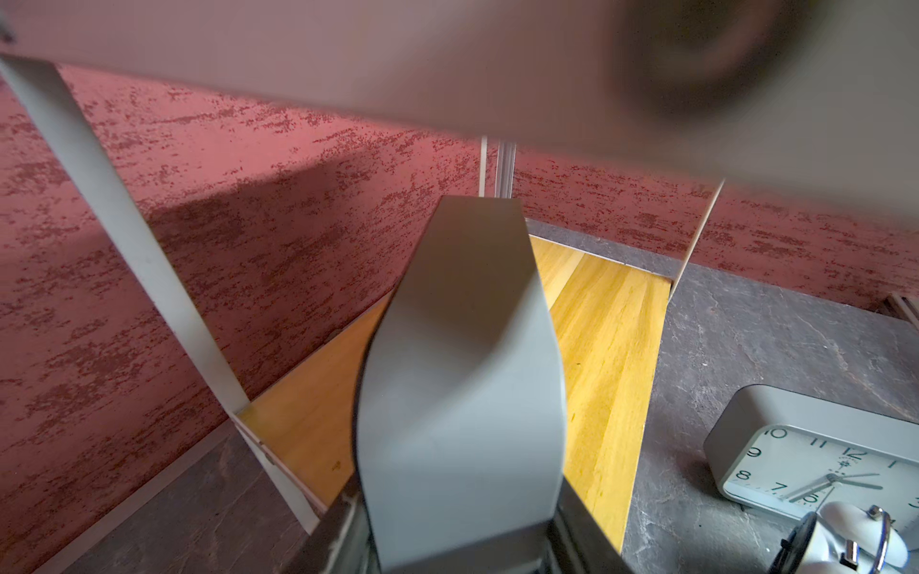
Lining my fingers up with the grey casing at 761,407 takes a sideways move of 10.0 inches right.
